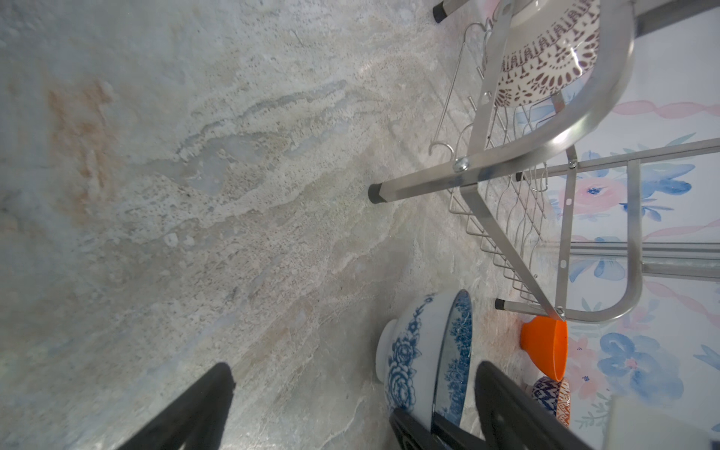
Which is nearer to us in this shot, pixel 653,399 or pixel 578,376? Pixel 653,399
Quick check: how far is pixel 578,376 from pixel 653,399? Roughly is fine. Say it as you would aloud. One hundred twenty-six millimetres
What depth would a depth sensor at the camera report for pixel 157,35? Roughly is fine. Say it as you would aloud. One hundred twenty-one millimetres
Tell me the distance from the viewpoint to pixel 519,66. Roughly is fine. Say it as you would aloud. Two hundred twelve millimetres
Nearer to camera: pixel 226,284, or pixel 488,356? Pixel 226,284
Is the camera more than 200 millimetres away from pixel 491,358? Return a boolean. True
